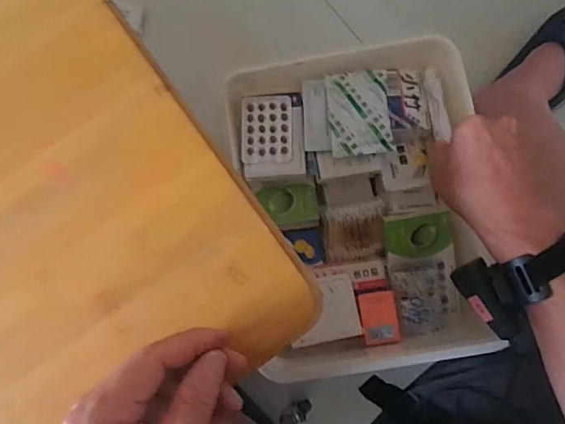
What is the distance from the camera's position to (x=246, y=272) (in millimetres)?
332

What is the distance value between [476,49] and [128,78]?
0.954 m

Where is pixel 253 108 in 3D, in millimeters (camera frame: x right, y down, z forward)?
(-34, -122, 552)

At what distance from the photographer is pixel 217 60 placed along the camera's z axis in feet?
3.313

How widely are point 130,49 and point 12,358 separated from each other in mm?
244

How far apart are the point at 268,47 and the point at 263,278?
0.791 metres

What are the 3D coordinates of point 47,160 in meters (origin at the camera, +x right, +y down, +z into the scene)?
(-0.178, -0.039, 0.355)

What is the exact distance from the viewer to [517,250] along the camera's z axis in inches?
14.35

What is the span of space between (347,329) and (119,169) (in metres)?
0.315

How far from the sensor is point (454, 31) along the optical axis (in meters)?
1.086

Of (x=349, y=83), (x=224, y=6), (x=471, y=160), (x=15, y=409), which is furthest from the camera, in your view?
(x=224, y=6)

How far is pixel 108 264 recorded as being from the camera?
34.3 cm

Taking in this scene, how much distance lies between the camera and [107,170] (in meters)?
0.350

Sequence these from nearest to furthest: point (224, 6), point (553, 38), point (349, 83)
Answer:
point (349, 83)
point (553, 38)
point (224, 6)

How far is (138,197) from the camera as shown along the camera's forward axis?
346mm

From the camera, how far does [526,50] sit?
828 mm

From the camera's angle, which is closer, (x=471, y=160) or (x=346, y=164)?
(x=471, y=160)

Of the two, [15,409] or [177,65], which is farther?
[177,65]

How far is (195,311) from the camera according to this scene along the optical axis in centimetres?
33.1

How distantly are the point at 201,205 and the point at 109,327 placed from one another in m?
0.109

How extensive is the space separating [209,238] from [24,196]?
0.474ft

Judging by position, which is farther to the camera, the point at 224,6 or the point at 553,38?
the point at 224,6

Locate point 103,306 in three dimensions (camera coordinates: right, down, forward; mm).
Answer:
(-129, 68, 335)
